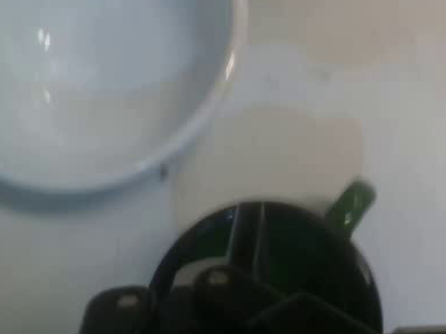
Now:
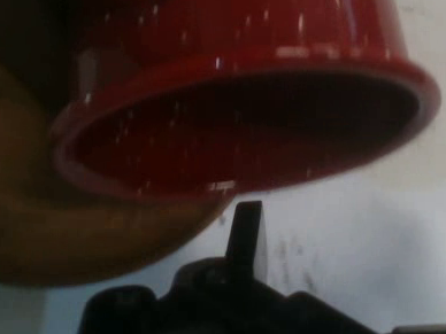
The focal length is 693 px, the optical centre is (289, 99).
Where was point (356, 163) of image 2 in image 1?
out of view
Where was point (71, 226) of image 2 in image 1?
out of view
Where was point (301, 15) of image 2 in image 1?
out of view
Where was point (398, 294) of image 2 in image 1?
out of view
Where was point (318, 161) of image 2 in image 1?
out of view
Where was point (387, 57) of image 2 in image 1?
out of view
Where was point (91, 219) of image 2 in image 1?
out of view
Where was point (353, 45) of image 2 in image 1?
out of view
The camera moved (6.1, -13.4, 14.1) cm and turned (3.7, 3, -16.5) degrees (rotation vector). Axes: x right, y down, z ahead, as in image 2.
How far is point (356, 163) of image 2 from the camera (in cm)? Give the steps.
In image 1: out of view, so can't triangulate
Depth ~ 21.0 cm
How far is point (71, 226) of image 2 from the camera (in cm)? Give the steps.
In image 1: out of view, so can't triangulate
Depth ~ 24.2 cm
